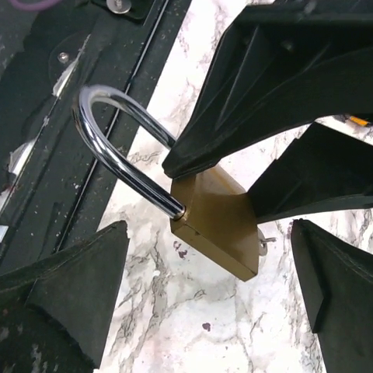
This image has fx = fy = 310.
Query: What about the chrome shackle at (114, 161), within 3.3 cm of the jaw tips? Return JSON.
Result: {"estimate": false}
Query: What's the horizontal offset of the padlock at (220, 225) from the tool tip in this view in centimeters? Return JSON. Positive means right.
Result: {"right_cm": 0.5}
